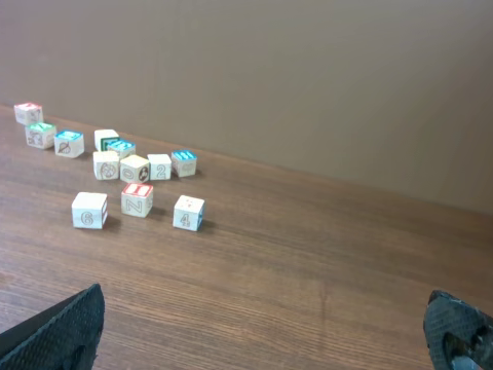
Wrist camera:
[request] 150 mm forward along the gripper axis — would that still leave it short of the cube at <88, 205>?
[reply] Yes
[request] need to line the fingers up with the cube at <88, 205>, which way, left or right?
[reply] left
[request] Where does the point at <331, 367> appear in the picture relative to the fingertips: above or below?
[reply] Below
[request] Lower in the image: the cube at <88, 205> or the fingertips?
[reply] The fingertips
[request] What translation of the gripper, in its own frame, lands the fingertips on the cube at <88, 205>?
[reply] Left by 195 mm, then down by 101 mm, then forward by 248 mm
